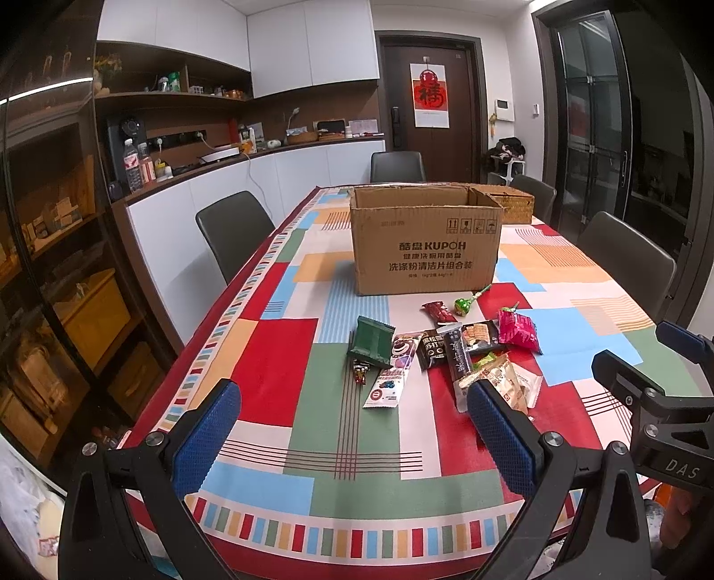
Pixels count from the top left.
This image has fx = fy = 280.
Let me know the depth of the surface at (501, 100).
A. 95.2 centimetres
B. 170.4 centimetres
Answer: B. 170.4 centimetres
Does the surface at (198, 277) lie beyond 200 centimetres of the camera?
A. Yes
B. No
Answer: B. No
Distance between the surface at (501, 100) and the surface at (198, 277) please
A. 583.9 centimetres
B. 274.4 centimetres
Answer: B. 274.4 centimetres
